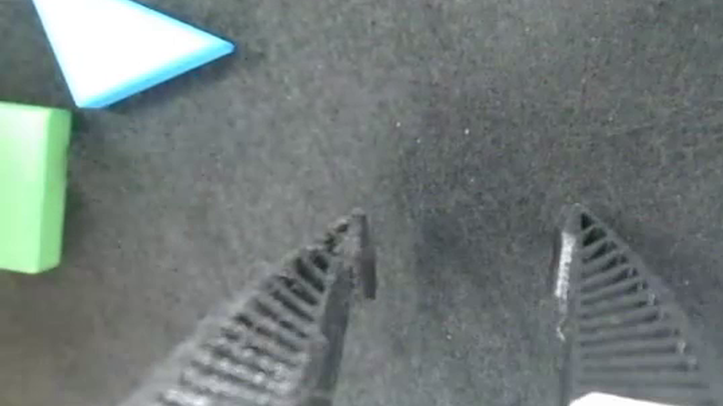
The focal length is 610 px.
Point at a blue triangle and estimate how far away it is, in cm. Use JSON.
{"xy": [116, 46], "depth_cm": 12.9}
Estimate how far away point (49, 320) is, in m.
0.14
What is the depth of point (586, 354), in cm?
9.0
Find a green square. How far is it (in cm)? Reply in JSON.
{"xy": [30, 187], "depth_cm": 13.5}
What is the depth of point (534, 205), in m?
0.13
